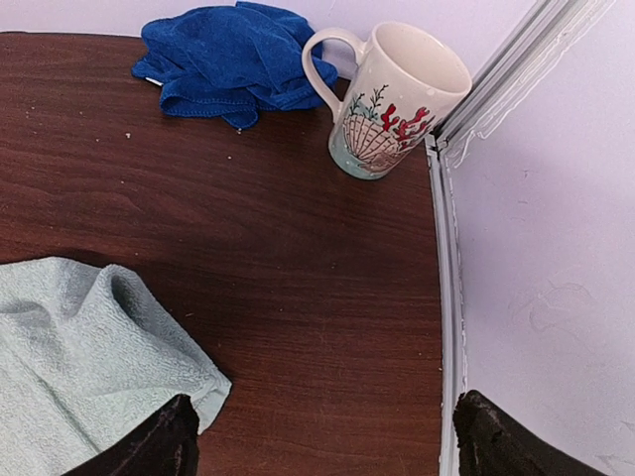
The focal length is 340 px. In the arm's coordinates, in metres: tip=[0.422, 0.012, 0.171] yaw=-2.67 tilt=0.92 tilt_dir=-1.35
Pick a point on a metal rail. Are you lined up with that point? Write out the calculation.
Metal rail: pixel (446, 297)
Where the gripper would land, going straight down: (263, 401)
Error right in the image ~ 0.177 m
Error up in the image ~ 0.092 m
Image right, in the arm's axes = (cos(yaw), sin(yaw)) = (cos(-2.67), sin(-2.67)) = (-0.891, -0.454)
Image up, in the arm's axes = (-sin(yaw), cos(yaw)) = (0.454, -0.891)
Move = error right * image right + error up * image up = 0.177 * (-0.891, -0.454) + 0.092 * (0.454, -0.891) = (-0.116, -0.162) m
New position = tip + move = (0.422, 0.012) + (-0.116, -0.162) = (0.306, -0.150) m
Distance to move = sqrt((-0.116)**2 + (-0.162)**2) = 0.199 m
Lined up (within 0.02 m)? 0.199 >= 0.02, so no
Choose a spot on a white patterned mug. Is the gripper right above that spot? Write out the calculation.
White patterned mug: pixel (392, 99)
Where the gripper would land, going straight down: (263, 401)
Error right in the image ~ 0.069 m
Error up in the image ~ 0.206 m
Image right, in the arm's axes = (cos(yaw), sin(yaw)) = (cos(-2.67), sin(-2.67)) = (-0.891, -0.454)
Image up, in the arm's axes = (-sin(yaw), cos(yaw)) = (0.454, -0.891)
Move = error right * image right + error up * image up = 0.069 * (-0.891, -0.454) + 0.206 * (0.454, -0.891) = (0.032, -0.215) m
New position = tip + move = (0.422, 0.012) + (0.032, -0.215) = (0.454, -0.203) m
Distance to move = sqrt(0.032**2 + (-0.215)**2) = 0.217 m
Lined up (within 0.02 m)? 0.217 >= 0.02, so no
